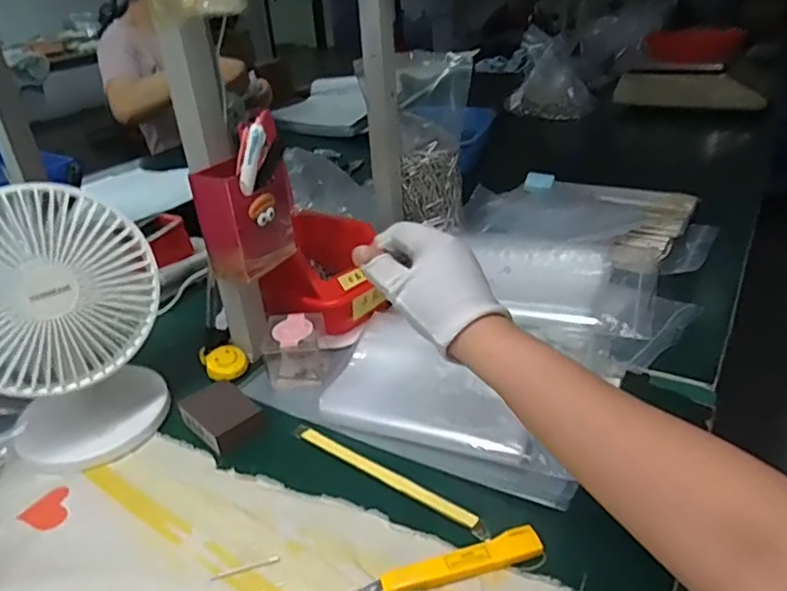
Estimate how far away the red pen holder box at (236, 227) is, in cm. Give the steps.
Edge pixels: (233, 158), (233, 280)
Physical span across the line of sight ≈ 11.3 cm
Span in the image = 280 − 158 = 122 px
Focal length ≈ 600 px
Distance = focal length × physical span ÷ span in the image = 600 × 11.3 ÷ 122 = 55.6 cm
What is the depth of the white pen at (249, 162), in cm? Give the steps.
Edge pixels: (259, 122), (242, 194)
Physical span across the line of sight ≈ 6.3 cm
Span in the image = √((259 − 242)² + (194 − 122)²) = 74 px
Distance = focal length × physical span ÷ span in the image = 600 × 6.3 ÷ 74 = 51.1 cm
